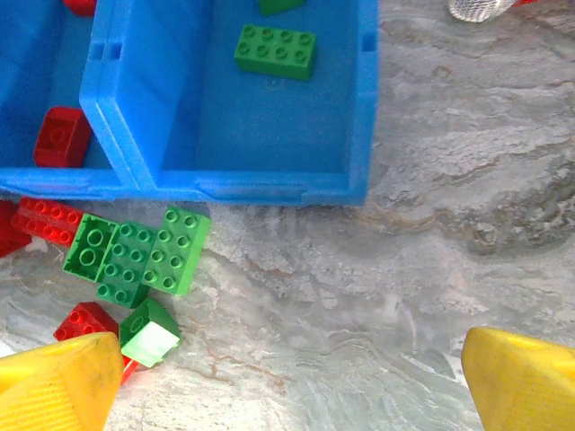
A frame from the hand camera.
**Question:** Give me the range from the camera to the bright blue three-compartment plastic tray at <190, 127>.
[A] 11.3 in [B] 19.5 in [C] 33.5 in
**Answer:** [A] 11.3 in

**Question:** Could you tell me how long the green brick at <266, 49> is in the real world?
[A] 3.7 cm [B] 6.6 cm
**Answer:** [B] 6.6 cm

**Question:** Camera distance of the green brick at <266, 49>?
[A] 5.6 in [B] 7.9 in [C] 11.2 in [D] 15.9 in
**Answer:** [C] 11.2 in

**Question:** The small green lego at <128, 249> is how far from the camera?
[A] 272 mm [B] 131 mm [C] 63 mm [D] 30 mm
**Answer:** [A] 272 mm

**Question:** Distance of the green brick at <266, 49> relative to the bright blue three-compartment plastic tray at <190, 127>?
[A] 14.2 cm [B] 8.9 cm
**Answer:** [B] 8.9 cm

